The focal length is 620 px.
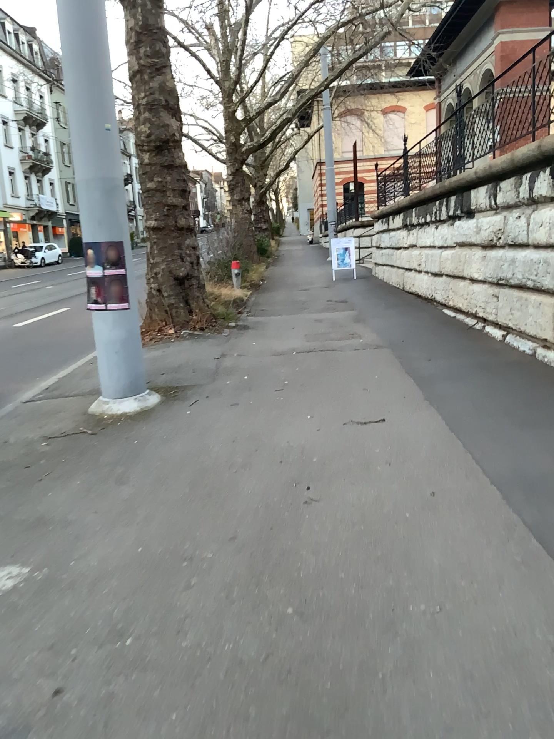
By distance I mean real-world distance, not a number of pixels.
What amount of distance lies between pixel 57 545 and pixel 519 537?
2307mm

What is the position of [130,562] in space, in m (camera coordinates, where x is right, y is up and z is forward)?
(-0.70, -0.97, 2.96)

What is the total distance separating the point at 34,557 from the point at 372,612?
68.5 inches

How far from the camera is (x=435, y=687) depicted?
2.01 m

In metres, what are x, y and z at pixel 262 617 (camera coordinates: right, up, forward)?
(-0.05, -1.02, 2.45)

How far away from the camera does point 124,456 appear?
440 centimetres

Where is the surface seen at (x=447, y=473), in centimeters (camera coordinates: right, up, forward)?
(102, -67, 366)

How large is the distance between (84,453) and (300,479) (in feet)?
5.76

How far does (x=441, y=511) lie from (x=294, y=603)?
41.7 inches

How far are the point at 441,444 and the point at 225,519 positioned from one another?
1628 millimetres

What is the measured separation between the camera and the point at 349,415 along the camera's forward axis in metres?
4.83

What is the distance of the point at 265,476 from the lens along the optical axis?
3826mm

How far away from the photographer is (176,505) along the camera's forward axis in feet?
11.6

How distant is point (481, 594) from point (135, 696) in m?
1.37

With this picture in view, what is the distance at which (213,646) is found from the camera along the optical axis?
2305 mm

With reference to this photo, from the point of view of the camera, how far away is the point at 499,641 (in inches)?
86.4

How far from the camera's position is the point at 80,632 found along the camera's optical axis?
2.47 m

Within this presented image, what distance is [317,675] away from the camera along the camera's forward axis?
211 cm
